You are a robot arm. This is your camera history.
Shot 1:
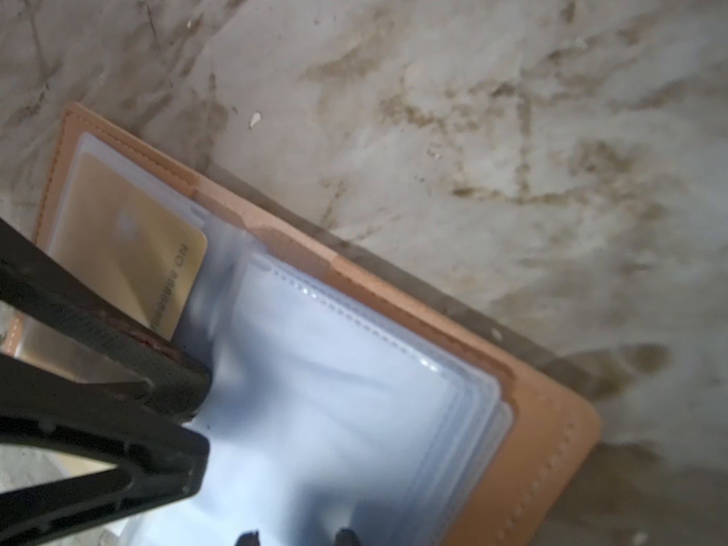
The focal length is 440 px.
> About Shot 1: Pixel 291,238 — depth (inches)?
4.2 in
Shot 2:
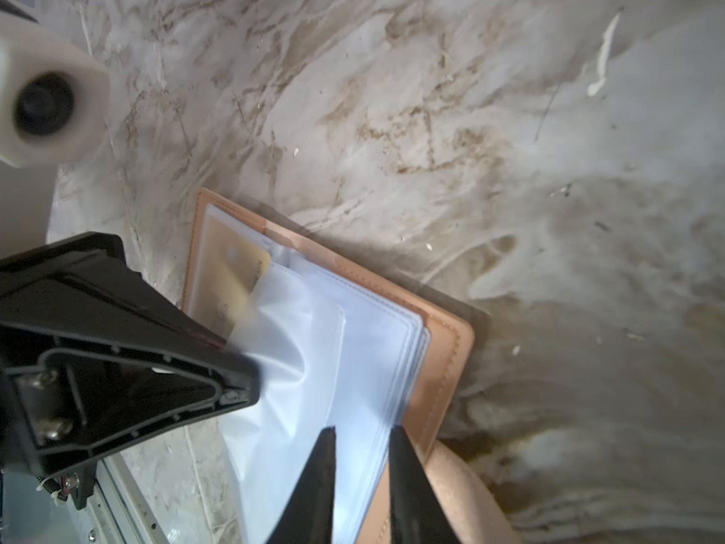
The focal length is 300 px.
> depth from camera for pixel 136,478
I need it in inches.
9.7 in
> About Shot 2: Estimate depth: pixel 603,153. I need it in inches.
3.1 in
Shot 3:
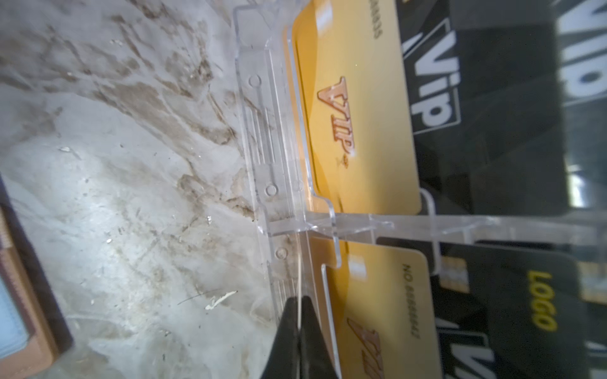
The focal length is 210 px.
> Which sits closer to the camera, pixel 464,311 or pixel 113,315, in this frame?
Pixel 464,311
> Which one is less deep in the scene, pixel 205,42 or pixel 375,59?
Pixel 375,59
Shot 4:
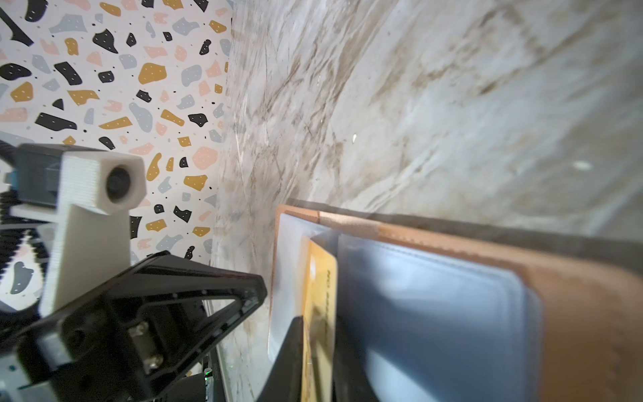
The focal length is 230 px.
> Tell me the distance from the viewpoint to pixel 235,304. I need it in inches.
5.7 in
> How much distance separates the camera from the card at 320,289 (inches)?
3.6 in
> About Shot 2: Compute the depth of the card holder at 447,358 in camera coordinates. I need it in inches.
3.9 in
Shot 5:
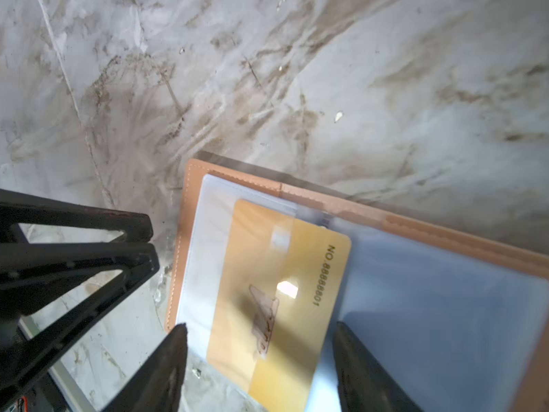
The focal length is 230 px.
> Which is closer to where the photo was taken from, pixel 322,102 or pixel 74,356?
Pixel 322,102
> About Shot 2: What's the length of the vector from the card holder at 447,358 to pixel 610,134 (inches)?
2.8 in
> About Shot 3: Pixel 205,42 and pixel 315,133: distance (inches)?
3.4 in
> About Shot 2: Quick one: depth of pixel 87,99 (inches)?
3.7 in
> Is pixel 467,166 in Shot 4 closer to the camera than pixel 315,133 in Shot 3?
Yes
